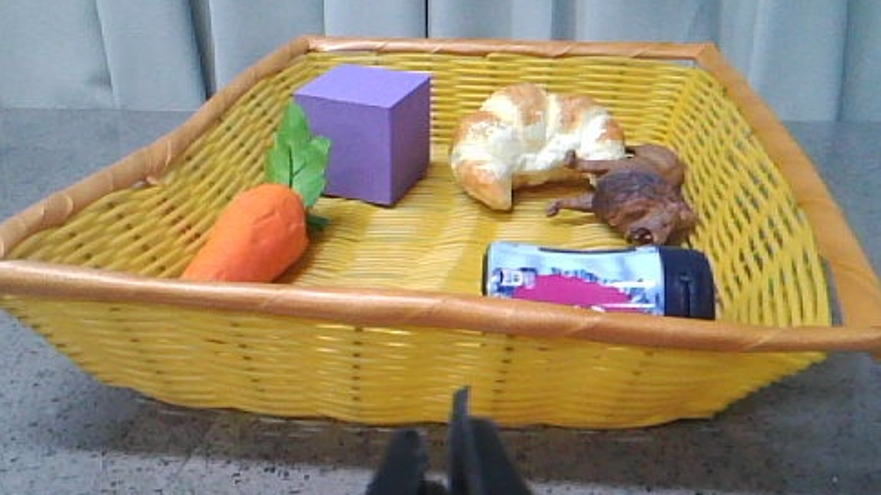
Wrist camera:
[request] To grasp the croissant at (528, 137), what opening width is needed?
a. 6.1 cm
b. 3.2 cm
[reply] a. 6.1 cm
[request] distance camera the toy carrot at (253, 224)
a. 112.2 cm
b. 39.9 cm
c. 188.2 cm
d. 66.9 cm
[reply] b. 39.9 cm
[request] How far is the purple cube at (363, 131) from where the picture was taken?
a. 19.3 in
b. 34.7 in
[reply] a. 19.3 in
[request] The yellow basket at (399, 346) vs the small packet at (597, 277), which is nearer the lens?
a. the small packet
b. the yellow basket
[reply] b. the yellow basket
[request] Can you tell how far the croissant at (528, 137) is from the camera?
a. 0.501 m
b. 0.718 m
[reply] a. 0.501 m
